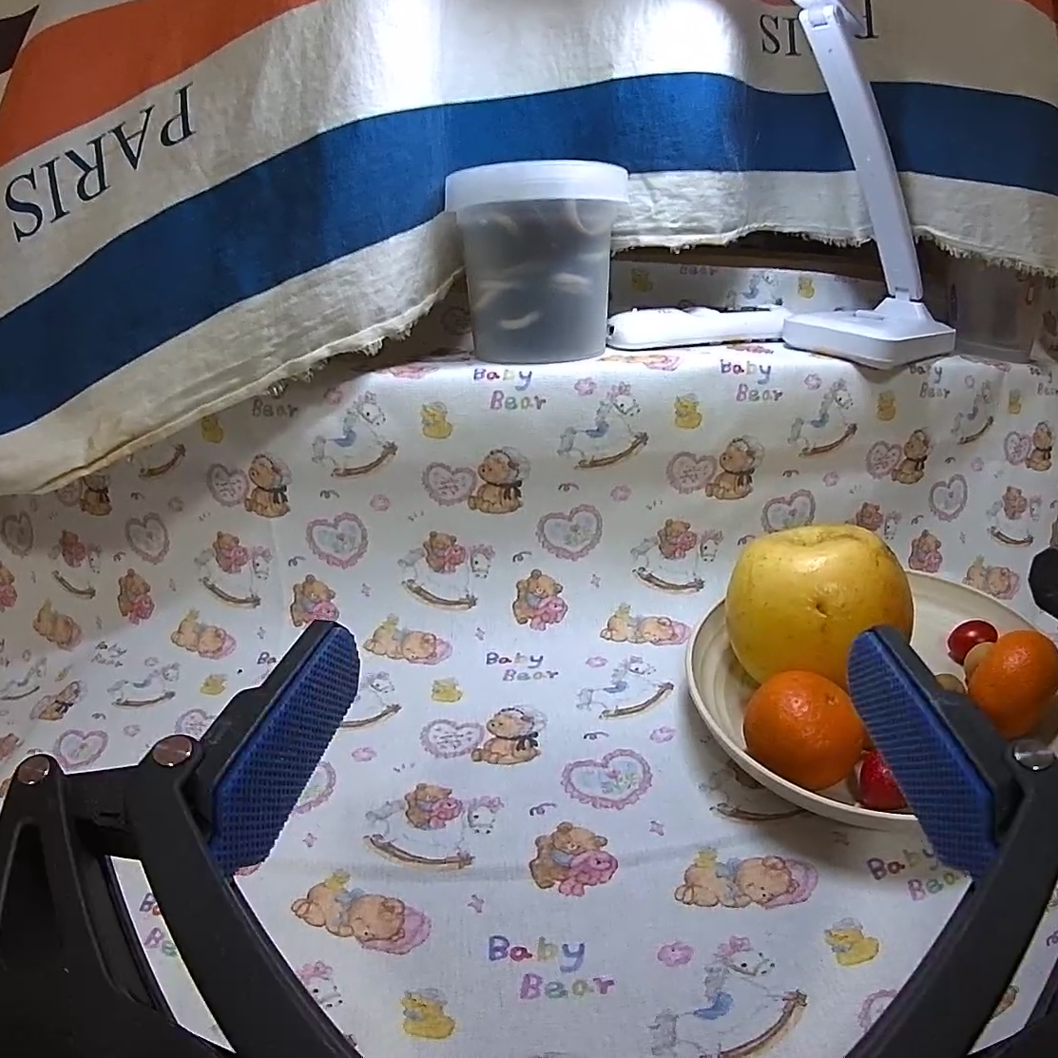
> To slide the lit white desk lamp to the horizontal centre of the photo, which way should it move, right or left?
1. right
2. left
2
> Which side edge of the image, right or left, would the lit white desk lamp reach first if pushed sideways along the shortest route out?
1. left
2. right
2
